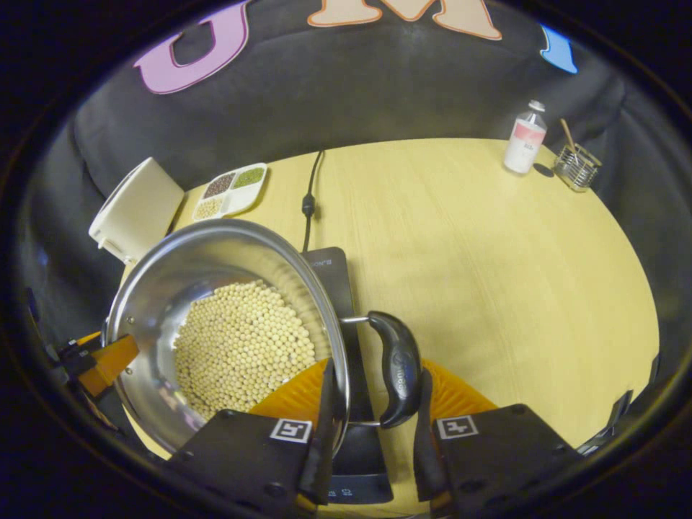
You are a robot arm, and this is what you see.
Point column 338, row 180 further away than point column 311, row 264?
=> yes
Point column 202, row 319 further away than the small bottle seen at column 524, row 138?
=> no
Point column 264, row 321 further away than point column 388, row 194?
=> no
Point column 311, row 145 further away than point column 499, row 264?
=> yes
